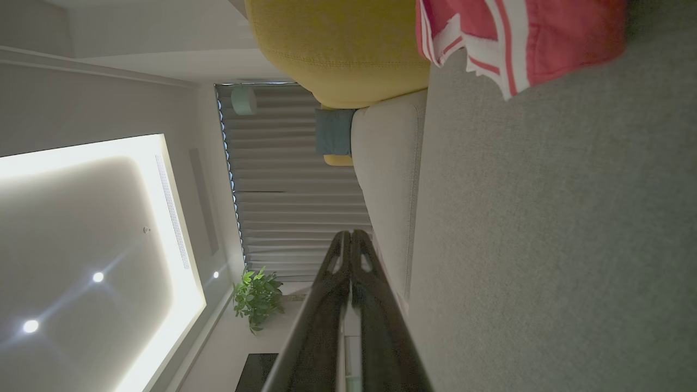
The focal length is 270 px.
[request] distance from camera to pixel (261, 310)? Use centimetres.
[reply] The depth is 369.6 cm.
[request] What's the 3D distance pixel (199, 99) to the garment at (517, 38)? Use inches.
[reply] Best guess: 155.2 in.
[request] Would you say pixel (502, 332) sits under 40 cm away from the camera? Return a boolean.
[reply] True
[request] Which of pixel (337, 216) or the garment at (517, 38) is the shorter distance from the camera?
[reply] The garment at (517, 38).
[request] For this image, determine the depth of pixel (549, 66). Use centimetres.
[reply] About 10.9 cm.
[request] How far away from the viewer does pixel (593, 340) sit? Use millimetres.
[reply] It's 126 mm away.
